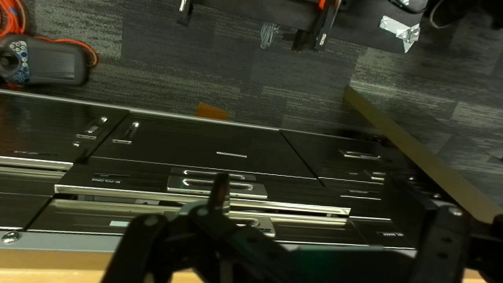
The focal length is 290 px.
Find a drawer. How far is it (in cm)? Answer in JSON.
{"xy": [156, 140], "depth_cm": 82.2}
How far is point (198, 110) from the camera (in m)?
1.26
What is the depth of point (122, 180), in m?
0.58
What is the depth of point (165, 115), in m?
1.06
